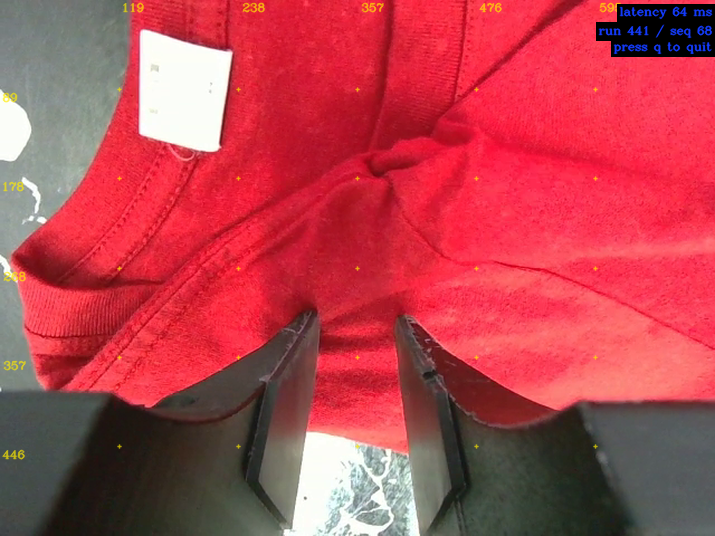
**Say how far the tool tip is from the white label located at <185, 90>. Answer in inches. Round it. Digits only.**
3

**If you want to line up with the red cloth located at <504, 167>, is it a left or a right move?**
right

